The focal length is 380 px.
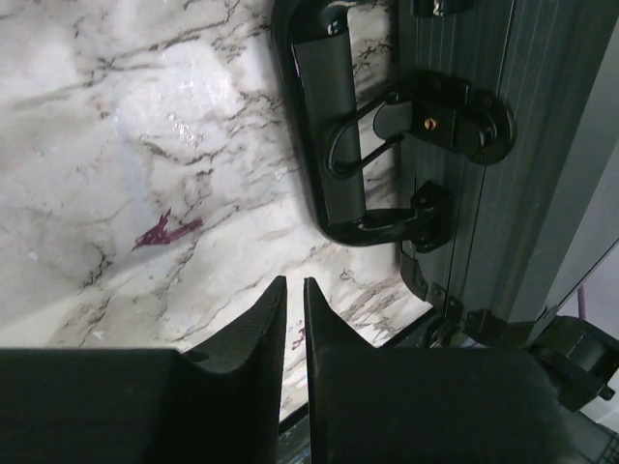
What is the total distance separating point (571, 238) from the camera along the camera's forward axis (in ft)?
0.530

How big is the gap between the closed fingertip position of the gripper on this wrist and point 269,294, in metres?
0.024

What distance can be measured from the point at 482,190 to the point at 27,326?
19.2 cm

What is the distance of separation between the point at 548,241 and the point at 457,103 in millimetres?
73

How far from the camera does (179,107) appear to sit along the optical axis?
5.12 inches

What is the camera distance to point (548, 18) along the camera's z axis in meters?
0.115

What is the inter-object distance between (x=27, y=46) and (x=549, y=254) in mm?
205

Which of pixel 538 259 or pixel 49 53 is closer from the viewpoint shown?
pixel 49 53

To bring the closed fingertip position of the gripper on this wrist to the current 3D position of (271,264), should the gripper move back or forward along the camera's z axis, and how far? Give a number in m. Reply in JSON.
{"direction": "forward", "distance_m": 0.051}

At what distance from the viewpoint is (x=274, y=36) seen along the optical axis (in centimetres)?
13.0

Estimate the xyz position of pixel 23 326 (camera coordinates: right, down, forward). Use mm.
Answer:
(-102, 32, 133)

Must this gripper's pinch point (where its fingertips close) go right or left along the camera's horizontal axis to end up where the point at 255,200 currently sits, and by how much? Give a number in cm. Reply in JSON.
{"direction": "left", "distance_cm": 1.9}

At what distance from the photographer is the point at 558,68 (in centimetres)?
12.0

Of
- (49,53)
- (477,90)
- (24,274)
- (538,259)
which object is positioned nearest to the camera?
(49,53)

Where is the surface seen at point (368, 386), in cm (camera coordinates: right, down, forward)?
(0.5, 1.3, 3.2)

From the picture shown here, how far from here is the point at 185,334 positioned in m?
0.185

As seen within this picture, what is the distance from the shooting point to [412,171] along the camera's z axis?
205mm

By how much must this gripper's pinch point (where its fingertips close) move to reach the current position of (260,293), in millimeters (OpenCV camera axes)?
(-22, 12, 57)

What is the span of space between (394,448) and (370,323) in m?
0.295

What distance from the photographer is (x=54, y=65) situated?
10.3cm

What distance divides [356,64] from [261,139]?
5.6cm

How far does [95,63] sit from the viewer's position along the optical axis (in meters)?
0.109

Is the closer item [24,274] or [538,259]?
[24,274]

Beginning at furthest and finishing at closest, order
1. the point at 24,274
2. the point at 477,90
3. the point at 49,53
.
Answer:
1. the point at 477,90
2. the point at 24,274
3. the point at 49,53

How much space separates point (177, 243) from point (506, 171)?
140 mm

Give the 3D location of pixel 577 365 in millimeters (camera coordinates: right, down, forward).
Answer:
(256, 125, 362)

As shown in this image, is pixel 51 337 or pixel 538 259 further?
pixel 538 259
